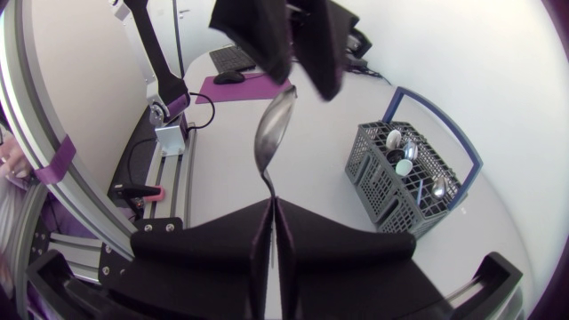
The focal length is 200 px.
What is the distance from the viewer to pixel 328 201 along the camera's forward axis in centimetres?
37.0

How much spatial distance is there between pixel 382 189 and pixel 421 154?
4.48 inches

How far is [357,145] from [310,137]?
16.6 cm

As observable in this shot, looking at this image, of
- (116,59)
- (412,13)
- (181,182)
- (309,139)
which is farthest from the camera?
(116,59)

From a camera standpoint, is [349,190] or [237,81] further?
[237,81]

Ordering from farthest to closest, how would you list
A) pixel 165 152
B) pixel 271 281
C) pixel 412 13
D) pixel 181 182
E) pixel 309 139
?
pixel 412 13 → pixel 309 139 → pixel 165 152 → pixel 181 182 → pixel 271 281

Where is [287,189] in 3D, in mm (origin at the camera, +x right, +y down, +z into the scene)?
(22, 78, 388)

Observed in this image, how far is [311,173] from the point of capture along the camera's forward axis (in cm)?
42.2

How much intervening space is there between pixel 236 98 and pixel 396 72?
78.3cm

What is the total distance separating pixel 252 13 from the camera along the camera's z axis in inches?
3.98

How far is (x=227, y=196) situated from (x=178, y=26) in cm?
281.4

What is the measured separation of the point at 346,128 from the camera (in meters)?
0.554

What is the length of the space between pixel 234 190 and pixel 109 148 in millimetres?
1536

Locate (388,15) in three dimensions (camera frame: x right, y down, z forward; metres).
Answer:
(0.581, -0.699, 0.760)

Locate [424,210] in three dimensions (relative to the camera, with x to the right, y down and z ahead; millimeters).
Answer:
(205, 84, 216)

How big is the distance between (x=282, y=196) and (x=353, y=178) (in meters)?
0.153

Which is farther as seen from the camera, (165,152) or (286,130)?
(286,130)

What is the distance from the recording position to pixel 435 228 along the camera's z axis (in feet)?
1.001

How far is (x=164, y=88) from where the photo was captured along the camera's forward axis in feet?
1.084

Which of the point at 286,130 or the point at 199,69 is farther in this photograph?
the point at 199,69

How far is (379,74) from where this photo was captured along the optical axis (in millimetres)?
940

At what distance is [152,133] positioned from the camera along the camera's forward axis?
5.363 ft

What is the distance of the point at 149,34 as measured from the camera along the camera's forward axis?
0.918 ft
